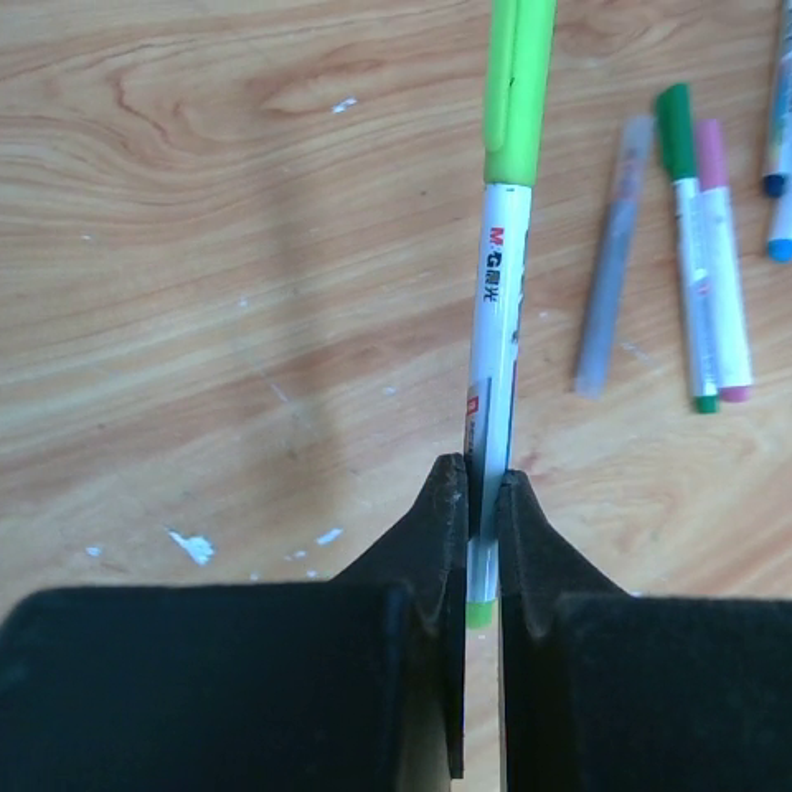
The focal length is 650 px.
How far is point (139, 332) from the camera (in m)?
0.202
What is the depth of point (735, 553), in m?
0.282
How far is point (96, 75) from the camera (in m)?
0.201
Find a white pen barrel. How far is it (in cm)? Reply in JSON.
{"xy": [505, 215], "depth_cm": 13.0}
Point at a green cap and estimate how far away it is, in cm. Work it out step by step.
Location: (674, 99)
Edge pixels: (671, 88), (679, 179)
Apparent span = sqrt((679 - 671)**2 + (179 - 88)**2) = 91 px
Actual span ~ 3.9 cm
Depth = focal length * actual span / apparent span = 650 * 3.9 / 91 = 27.9 cm
